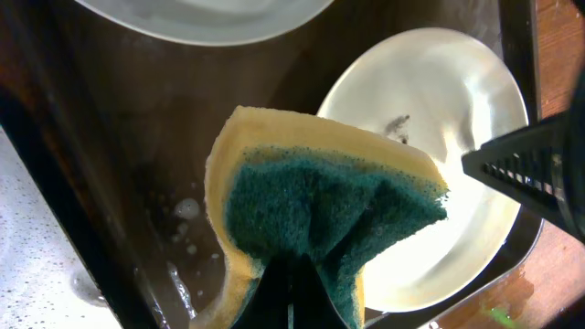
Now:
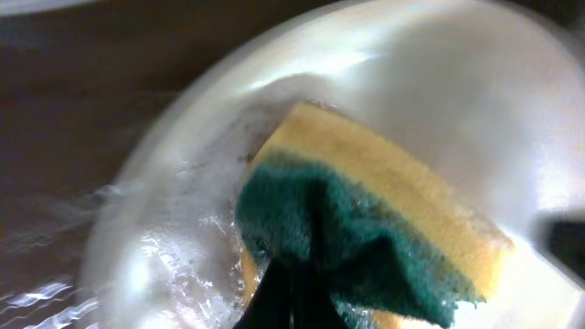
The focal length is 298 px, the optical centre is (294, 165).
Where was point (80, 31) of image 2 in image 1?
[264, 53]
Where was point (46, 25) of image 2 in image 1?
[252, 52]
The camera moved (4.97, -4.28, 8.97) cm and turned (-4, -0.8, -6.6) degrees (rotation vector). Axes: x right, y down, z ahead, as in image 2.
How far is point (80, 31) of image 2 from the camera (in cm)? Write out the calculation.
Same point in image 1: (264, 53)
Lens distortion: small
Corrected for the turn = (264, 53) rotated by (4, 0.8, 6.6) degrees = (282, 26)
Shift in x = 282 - 80 = 202 px
Pixels from centre = 282 - 294 = -12 px
Depth = (focal length * move right - pixels from centre * move ahead) / shift = (298 * 4.97 - (-12) * 8.97) / 202 = (1481.06 - (-107.64)) / 202 = 1588.7 / 202 = 7.9 cm
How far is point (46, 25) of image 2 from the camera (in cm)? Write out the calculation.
Same point in image 1: (252, 52)
Lens distortion: small
Corrected for the turn = (252, 52) rotated by (4, 0.8, 6.6) degrees = (270, 24)
Shift in x = 270 - 46 = 224 px
Pixels from centre = 270 - 294 = -24 px
Depth = (focal length * move right - pixels from centre * move ahead) / shift = (298 * 4.97 - (-24) * 8.97) / 224 = (1481.06 - (-215.28)) / 224 = 1696.34 / 224 = 7.6 cm
